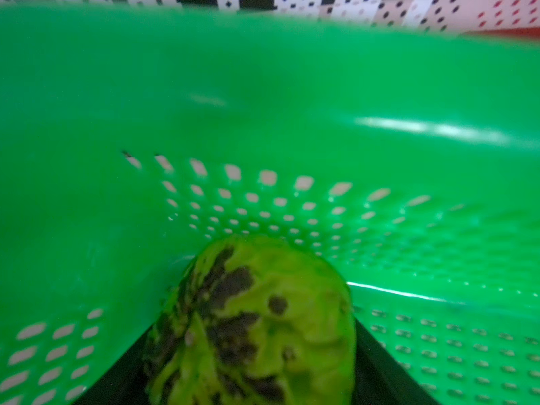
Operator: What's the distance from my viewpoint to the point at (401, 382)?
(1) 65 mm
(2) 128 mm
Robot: (1)
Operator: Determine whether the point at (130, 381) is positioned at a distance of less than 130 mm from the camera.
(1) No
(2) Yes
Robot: (2)
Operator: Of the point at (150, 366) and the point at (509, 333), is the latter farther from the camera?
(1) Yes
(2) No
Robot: (1)
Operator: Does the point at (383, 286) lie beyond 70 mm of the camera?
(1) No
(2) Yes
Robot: (2)
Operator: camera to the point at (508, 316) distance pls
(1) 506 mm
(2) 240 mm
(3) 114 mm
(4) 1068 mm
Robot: (3)
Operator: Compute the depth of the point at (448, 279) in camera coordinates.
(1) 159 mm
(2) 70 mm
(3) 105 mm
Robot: (3)
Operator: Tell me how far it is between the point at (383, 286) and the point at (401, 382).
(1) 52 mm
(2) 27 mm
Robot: (1)
